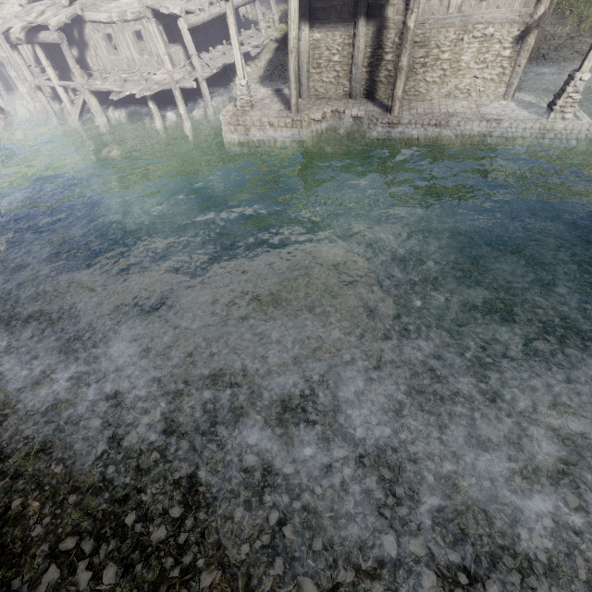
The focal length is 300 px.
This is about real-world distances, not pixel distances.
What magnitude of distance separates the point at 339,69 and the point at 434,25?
13.8ft

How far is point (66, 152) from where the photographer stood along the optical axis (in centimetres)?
1792

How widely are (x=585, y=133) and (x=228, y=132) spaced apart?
1563cm

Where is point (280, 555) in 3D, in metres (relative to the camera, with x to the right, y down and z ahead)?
(-0.22, 3.82, 4.36)

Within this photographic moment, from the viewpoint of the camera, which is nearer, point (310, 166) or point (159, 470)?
point (159, 470)

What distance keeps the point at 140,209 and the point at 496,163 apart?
15.1 meters

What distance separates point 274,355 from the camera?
7148mm

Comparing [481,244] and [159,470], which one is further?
[481,244]

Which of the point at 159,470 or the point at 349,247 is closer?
the point at 159,470

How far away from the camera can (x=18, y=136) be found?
20172mm

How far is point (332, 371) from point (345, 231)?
5497mm

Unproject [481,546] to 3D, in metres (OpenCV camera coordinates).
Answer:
(2.72, 3.67, 4.34)

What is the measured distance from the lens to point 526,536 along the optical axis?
441 cm

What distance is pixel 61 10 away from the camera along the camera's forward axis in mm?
16578

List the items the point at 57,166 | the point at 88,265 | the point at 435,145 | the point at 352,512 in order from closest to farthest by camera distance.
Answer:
the point at 352,512
the point at 88,265
the point at 435,145
the point at 57,166

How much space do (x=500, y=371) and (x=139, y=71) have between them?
21.2 metres

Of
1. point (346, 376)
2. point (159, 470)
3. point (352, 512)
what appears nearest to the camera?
point (352, 512)

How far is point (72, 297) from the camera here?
9.28 metres

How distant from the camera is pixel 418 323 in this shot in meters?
7.55

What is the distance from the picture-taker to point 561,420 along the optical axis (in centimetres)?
566

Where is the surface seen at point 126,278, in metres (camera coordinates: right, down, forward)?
(-5.59, -0.56, 9.75)

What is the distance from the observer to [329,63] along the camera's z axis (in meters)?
14.4

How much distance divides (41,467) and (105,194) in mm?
12533
